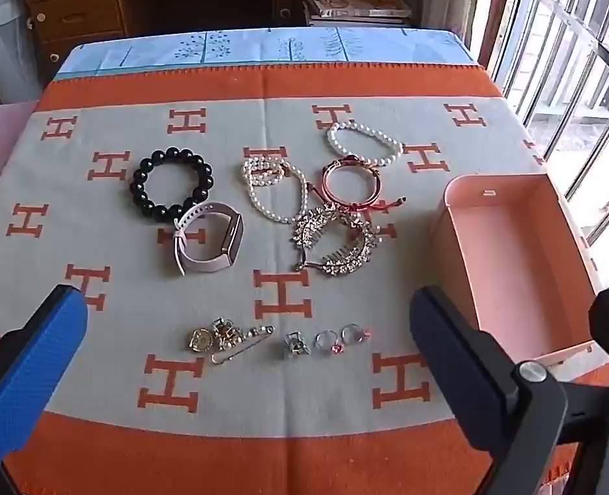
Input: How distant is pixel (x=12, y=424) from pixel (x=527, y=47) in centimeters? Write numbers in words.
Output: one hundred ten centimetres
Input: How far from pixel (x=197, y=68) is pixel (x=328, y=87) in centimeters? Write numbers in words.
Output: nineteen centimetres
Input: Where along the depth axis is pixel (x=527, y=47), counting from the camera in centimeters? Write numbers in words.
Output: eighty centimetres
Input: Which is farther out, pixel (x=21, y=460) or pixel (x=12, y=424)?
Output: pixel (x=21, y=460)
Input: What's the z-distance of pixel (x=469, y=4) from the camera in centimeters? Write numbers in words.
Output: sixty-six centimetres
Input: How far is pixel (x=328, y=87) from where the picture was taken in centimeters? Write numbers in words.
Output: forty-eight centimetres
